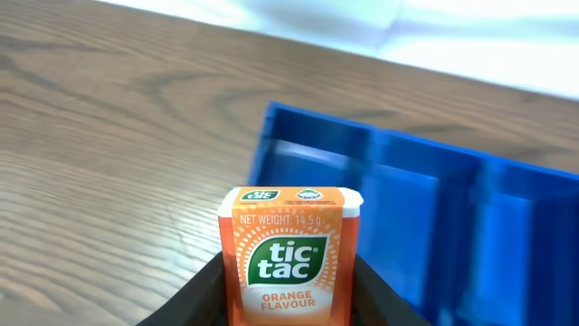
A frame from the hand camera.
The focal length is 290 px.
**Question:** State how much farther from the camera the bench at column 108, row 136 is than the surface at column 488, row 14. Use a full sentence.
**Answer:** The camera's distance to the bench at column 108, row 136 is greater than its distance to the surface at column 488, row 14 by 3.2 inches.

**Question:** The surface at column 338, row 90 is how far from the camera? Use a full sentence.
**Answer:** The distance from the camera to the surface at column 338, row 90 comes out to 13.7 inches.

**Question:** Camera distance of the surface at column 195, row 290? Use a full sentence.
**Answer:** The surface at column 195, row 290 is at a depth of 2.9 inches.

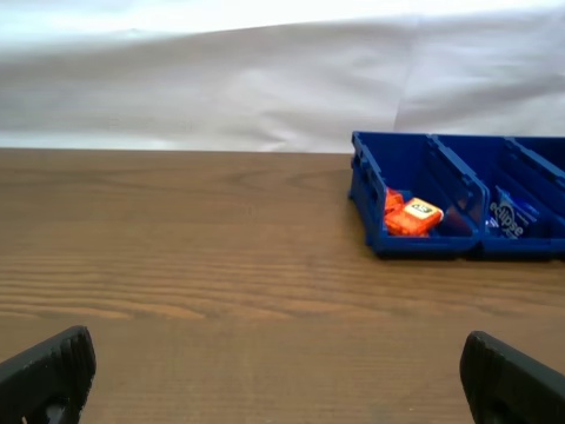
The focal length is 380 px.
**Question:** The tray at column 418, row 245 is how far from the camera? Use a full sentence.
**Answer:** The distance from the camera to the tray at column 418, row 245 comes out to 15.0 inches.

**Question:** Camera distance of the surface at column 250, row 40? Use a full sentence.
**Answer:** The surface at column 250, row 40 is at a depth of 20.8 inches.

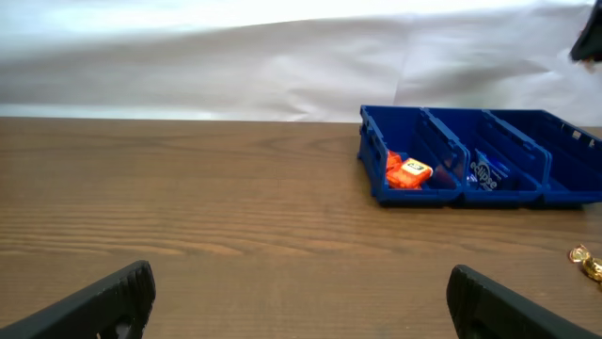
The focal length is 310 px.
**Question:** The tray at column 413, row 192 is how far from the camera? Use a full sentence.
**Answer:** The distance from the camera to the tray at column 413, row 192 comes out to 14.8 inches.

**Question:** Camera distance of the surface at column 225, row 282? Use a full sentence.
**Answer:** The surface at column 225, row 282 is at a depth of 11.5 inches.

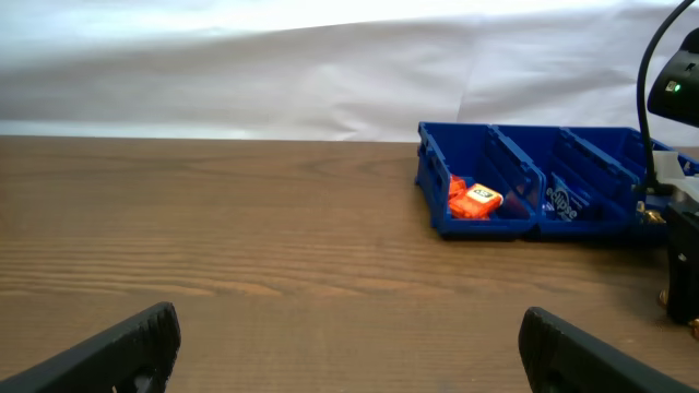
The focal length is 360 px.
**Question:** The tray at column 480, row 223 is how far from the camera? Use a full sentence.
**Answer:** The distance from the camera to the tray at column 480, row 223 comes out to 14.8 inches.

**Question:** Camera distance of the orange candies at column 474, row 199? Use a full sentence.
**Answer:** The orange candies at column 474, row 199 are at a depth of 16.0 inches.

